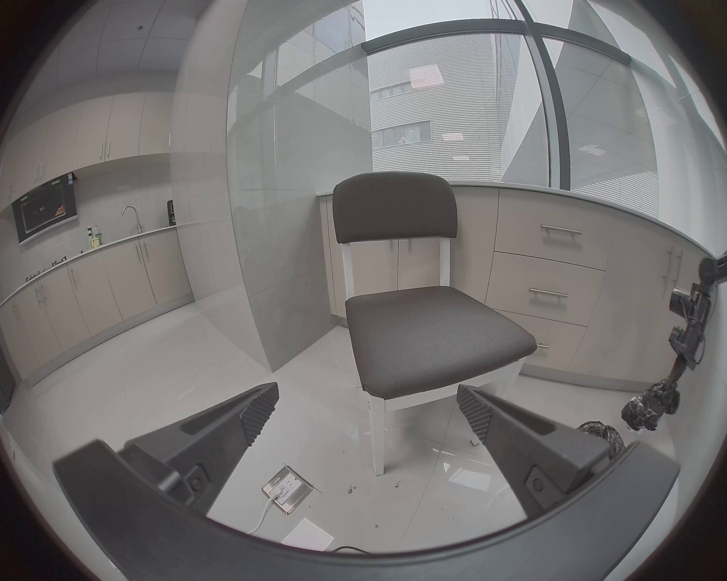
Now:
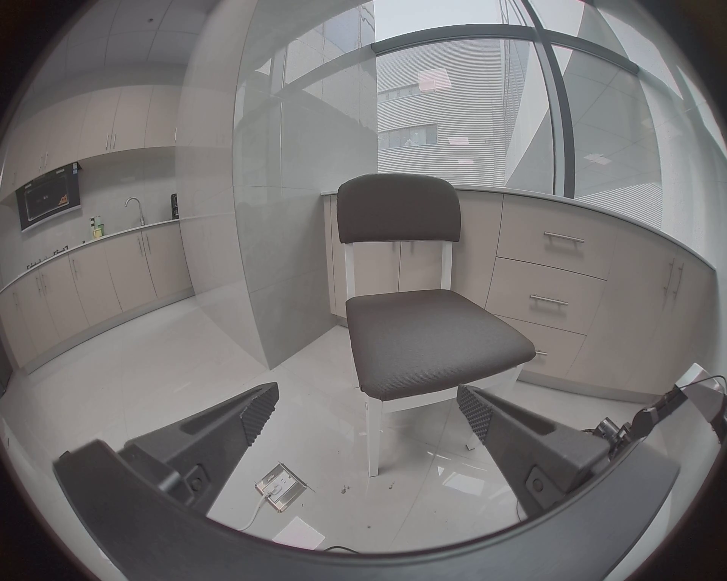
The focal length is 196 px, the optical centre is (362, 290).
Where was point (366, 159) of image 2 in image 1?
[361, 158]
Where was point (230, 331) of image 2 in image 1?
[231, 335]
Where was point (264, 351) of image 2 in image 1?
[266, 354]
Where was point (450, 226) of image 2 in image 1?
[446, 222]
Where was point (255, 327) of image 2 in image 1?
[256, 330]
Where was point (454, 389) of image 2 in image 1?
[456, 387]
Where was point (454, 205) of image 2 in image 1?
[450, 201]
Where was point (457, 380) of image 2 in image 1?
[459, 377]
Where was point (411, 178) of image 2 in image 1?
[406, 176]
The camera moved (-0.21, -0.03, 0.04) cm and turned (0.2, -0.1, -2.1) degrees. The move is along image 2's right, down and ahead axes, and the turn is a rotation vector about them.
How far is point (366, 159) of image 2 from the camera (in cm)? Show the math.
Match in image 1: (361, 158)
Lens distortion: too large to triangulate
Depth by eye ≈ 115.3 cm
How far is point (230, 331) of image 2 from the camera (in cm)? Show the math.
Match in image 1: (231, 335)
Lens distortion: too large to triangulate
Depth by eye ≈ 101.9 cm
